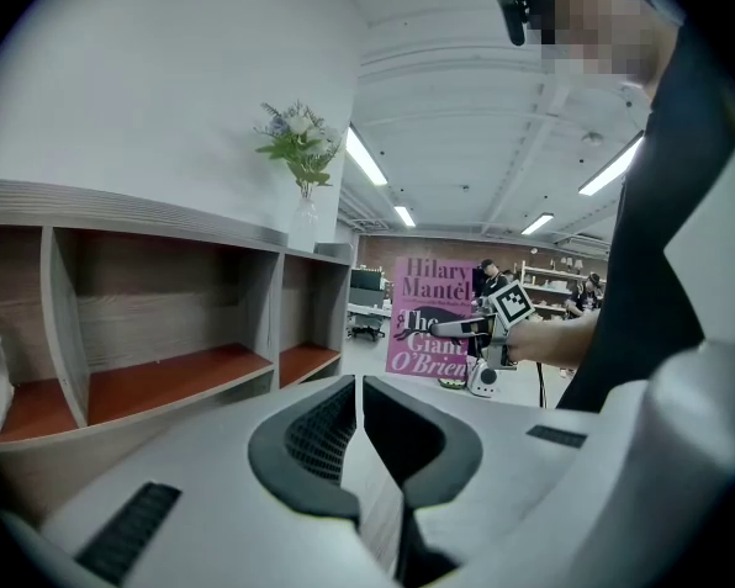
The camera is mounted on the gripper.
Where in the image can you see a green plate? I can't spot any green plate.
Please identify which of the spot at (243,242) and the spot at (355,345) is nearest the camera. The spot at (243,242)
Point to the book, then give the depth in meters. (437,317), 0.4 m
